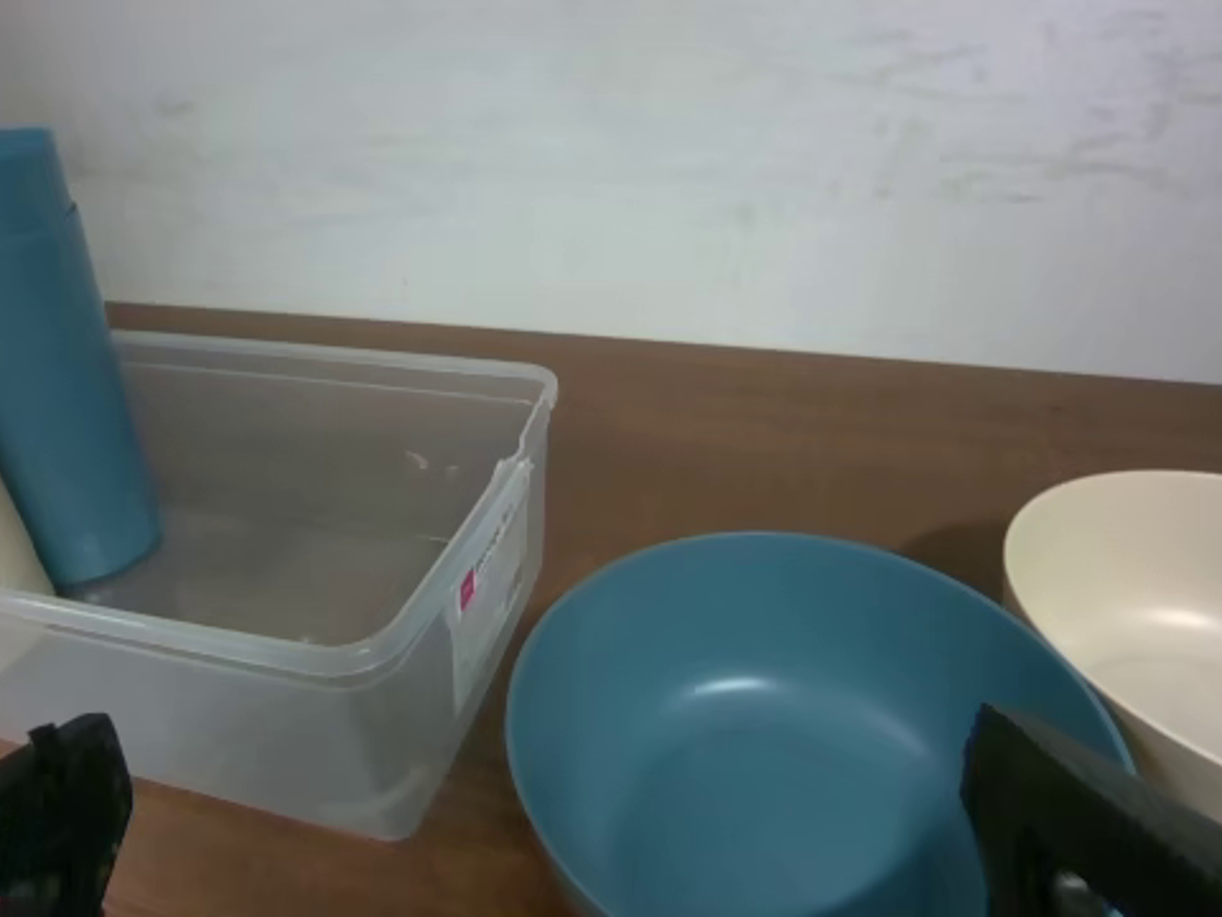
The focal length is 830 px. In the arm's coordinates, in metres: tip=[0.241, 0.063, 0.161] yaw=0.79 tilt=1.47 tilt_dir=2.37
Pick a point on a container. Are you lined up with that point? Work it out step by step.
Container: at (286, 661)
Going straight down, the gripper lands: below the image
Offset right in the image ≈ -0.070 m
Offset up in the image ≈ 0.101 m
Image right, in the arm's axes = (cos(yaw), sin(yaw)) = (cos(0.79), sin(0.79)) = (0.704, 0.710)
Image up, in the arm's axes = (-sin(yaw), cos(yaw)) = (-0.710, 0.704)
Move = offset right × image right + offset up × image up = -0.070 × (0.704, 0.710) + 0.101 × (-0.710, 0.704) = (-0.121, 0.021) m
New position = tip + move = (0.241, 0.063) + (-0.121, 0.021) = (0.120, 0.084) m
Length of the move = √((-0.121)² + 0.021²) = 0.123 m
Lined up (within 0.02 m)? 0.123 ≥ 0.02, so no
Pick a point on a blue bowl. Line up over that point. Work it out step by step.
Blue bowl: at (762, 673)
Going straight down, the gripper lands: below the image
Offset right in the image ≈ 0.081 m
Offset up in the image ≈ 0.165 m
Image right, in the arm's axes = (cos(yaw), sin(yaw)) = (cos(0.79), sin(0.79)) = (0.704, 0.710)
Image up, in the arm's axes = (-sin(yaw), cos(yaw)) = (-0.710, 0.704)
Move = offset right × image right + offset up × image up = 0.081 × (0.704, 0.710) + 0.165 × (-0.710, 0.704) = (-0.060, 0.174) m
New position = tip + move = (0.241, 0.063) + (-0.060, 0.174) = (0.181, 0.237) m
Length of the move = √((-0.060)² + 0.174²) = 0.184 m
Already lined up (within 0.02 m)? 0.184 ≥ 0.02, so no
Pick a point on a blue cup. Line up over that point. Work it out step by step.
Blue cup: at (8, 296)
Going straight down, the gripper lands: below the image
Offset right in the image ≈ -0.207 m
Offset up in the image ≈ 0.246 m
Image right, in the arm's axes = (cos(yaw), sin(yaw)) = (cos(0.79), sin(0.79)) = (0.704, 0.710)
Image up, in the arm's axes = (-sin(yaw), cos(yaw)) = (-0.710, 0.704)
Move = offset right × image right + offset up × image up = -0.207 × (0.704, 0.710) + 0.246 × (-0.710, 0.704) = (-0.320, 0.026) m
New position = tip + move = (0.241, 0.063) + (-0.320, 0.026) = (-0.079, 0.089) m
Length of the move = √((-0.320)² + 0.026²) = 0.321 m
Already lined up (within 0.02 m)? 0.321 ≥ 0.02, so no
